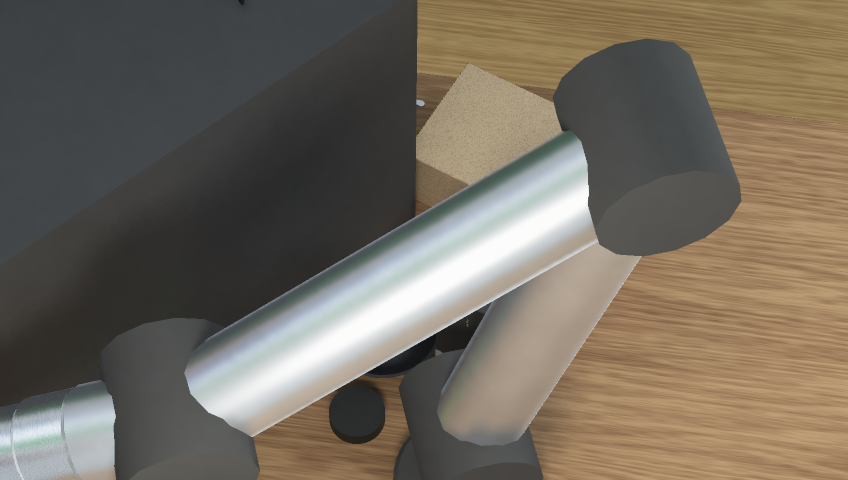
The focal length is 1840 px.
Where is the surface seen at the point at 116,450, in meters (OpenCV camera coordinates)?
(-0.212, 0.145, 1.265)

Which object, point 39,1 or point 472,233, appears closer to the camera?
point 472,233

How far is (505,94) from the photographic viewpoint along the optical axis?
177.0cm

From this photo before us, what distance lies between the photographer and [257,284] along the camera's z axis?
1.641 metres

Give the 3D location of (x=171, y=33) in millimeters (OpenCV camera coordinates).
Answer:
(-199, -163, 1450)

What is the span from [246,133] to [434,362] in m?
0.245

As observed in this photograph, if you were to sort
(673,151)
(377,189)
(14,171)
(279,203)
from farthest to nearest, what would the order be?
(377,189) → (279,203) → (14,171) → (673,151)

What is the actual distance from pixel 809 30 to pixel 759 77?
4.82 inches

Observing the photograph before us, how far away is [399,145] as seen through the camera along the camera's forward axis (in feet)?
5.395

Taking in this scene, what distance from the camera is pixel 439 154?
1.733 m

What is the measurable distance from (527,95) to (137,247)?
18.78 inches

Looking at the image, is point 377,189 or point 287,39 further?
point 377,189

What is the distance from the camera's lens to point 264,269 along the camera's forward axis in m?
1.630

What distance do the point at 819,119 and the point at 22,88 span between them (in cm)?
155.7

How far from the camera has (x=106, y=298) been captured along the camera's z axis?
1476mm

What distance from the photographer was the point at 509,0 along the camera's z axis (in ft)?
9.207

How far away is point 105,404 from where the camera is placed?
4.196ft

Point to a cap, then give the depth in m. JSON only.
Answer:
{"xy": [357, 415], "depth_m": 1.652}
